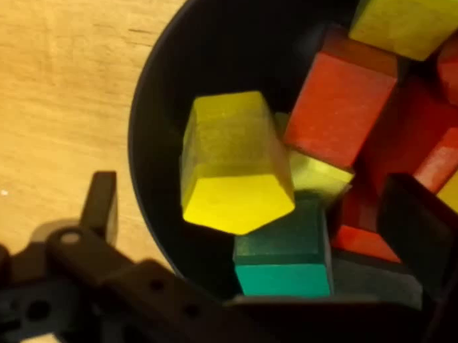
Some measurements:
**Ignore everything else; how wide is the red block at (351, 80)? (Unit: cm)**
Something like 2.7 centimetres.

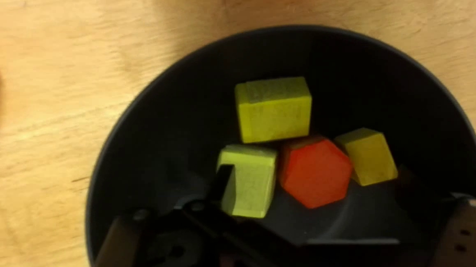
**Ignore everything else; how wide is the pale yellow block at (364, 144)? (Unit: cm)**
Something like 2.0 centimetres.

